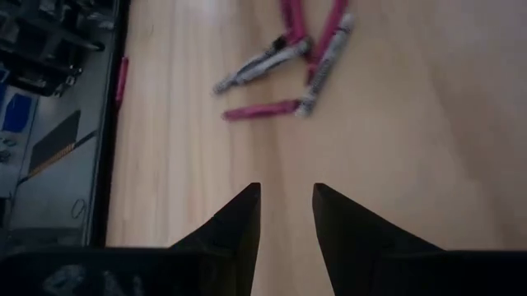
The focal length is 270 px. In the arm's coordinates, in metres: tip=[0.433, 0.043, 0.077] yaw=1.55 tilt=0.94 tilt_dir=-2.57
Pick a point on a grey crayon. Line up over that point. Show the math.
Grey crayon: pixel (342, 33)
Where the gripper would land: (355, 217)
Error right in the image ≈ 0.013 m, after correcting for the viewing angle (in raw pixels, the point is left of the landing spot)
Error up in the image ≈ 0.129 m
Image right, in the arm's axes = (cos(yaw), sin(yaw)) = (cos(1.55), sin(1.55)) = (0.021, 1.000)
Image up, in the arm's axes = (-sin(yaw), cos(yaw)) = (-1.000, 0.021)
Move = error right × image right + error up × image up = 0.013 × (0.021, 1.000) + 0.129 × (-1.000, 0.021) = (-0.129, 0.016) m
Goal = tip + move = (0.433, 0.043) + (-0.129, 0.016) = (0.304, 0.059) m
Distance to move = √((-0.129)² + 0.016²) = 0.130 m
Lined up before moving (within 0.02 m)? 0.130 ≥ 0.02, so no
